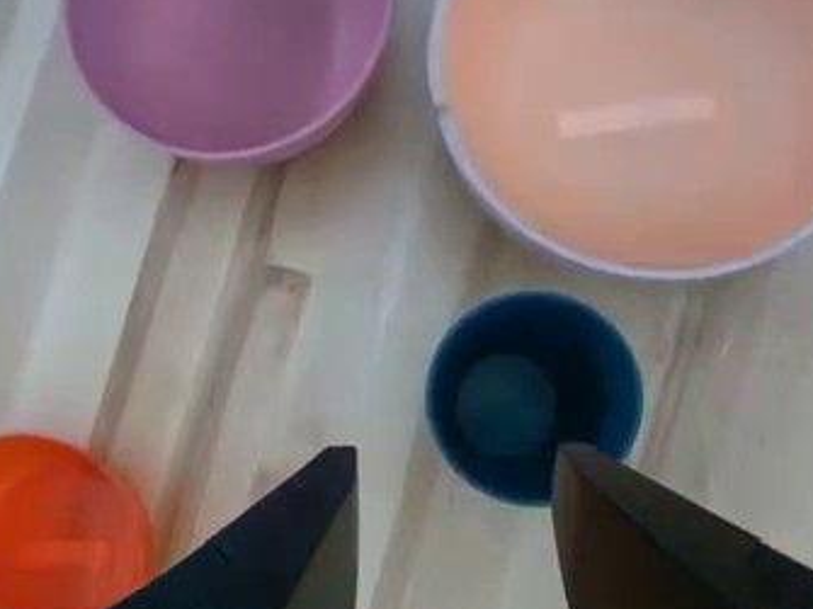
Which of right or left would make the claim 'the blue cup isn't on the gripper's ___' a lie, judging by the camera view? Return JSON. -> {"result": "right"}
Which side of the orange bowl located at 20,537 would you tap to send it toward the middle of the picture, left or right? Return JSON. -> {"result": "left"}
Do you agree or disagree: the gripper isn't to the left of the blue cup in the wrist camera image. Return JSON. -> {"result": "disagree"}
